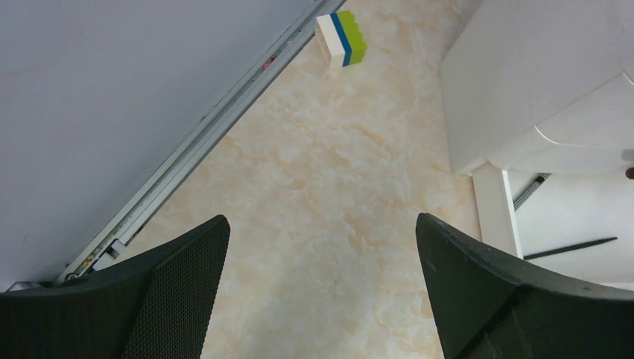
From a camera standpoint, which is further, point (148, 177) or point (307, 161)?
point (148, 177)

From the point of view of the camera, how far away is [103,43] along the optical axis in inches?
10.24

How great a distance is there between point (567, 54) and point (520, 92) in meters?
0.052

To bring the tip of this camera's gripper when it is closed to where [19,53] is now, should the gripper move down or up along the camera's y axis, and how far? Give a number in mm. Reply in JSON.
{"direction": "up", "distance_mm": 104}

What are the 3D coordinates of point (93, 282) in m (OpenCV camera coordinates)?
(-0.052, 0.023, 0.073)

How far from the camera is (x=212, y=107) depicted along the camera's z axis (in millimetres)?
467

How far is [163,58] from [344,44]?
22.0 centimetres

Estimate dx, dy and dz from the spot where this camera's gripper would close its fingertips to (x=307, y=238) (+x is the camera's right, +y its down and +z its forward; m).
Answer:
(-0.017, 0.050, 0.234)

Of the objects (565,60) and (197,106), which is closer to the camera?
(565,60)

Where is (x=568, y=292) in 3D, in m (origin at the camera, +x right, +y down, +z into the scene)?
(0.046, 0.021, 0.059)

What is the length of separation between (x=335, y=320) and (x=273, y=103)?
27.8 cm

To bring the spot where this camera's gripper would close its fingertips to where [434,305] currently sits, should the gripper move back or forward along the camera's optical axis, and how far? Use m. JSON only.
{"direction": "back", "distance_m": 0.024}

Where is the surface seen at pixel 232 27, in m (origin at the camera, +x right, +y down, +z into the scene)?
(-0.109, -0.186, 0.392)

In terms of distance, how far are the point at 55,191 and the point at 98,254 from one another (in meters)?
0.112

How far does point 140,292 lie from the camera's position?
0.077 metres

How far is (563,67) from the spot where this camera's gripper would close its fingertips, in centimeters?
22.8

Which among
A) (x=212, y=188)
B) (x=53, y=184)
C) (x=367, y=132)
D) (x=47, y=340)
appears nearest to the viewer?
(x=47, y=340)

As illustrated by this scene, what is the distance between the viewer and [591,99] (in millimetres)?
219

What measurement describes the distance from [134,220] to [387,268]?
12.35 inches

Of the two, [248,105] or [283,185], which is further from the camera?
[248,105]

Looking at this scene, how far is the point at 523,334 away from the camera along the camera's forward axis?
69mm

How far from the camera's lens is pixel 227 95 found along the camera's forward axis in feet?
1.558

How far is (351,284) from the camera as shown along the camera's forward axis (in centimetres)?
37.2

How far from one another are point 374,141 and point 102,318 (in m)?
0.383

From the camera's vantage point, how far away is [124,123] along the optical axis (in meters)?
0.336

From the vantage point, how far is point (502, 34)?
31.5 cm

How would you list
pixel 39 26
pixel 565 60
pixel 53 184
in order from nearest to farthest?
pixel 39 26 < pixel 565 60 < pixel 53 184
